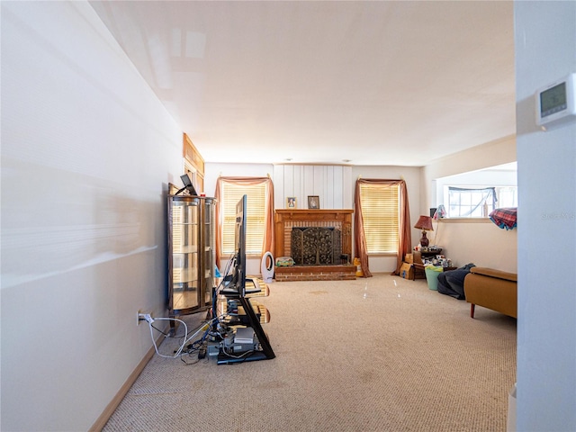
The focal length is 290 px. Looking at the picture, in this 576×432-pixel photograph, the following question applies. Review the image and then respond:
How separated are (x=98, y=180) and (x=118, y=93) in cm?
67

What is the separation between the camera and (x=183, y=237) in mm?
3039

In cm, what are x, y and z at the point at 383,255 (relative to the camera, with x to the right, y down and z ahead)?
(210, 86, 634)

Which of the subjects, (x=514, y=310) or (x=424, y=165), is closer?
(x=514, y=310)

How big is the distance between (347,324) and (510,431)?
7.49ft

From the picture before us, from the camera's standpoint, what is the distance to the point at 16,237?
107 centimetres

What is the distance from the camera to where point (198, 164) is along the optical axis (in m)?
4.93

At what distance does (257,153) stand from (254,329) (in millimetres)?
3315

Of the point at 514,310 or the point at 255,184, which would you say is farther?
the point at 255,184

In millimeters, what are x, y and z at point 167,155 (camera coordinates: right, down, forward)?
(-1294, -654, 3115)

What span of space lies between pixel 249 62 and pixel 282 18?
527mm

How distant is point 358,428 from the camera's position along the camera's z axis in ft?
5.26

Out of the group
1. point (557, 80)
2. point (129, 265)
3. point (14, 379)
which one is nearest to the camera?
point (557, 80)

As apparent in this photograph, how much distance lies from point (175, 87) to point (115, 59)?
69 cm

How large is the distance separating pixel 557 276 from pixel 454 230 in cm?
535

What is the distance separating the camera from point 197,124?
3537 mm

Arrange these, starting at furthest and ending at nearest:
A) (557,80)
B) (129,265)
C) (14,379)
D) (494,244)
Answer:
(494,244), (129,265), (14,379), (557,80)

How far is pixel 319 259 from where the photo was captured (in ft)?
19.4

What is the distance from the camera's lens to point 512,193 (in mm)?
5449

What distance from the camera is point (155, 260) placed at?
2697 millimetres

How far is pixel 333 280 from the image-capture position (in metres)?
5.67

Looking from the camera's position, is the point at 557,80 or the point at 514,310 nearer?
the point at 557,80

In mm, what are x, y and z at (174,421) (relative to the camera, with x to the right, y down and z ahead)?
(-656, 1184, 1666)
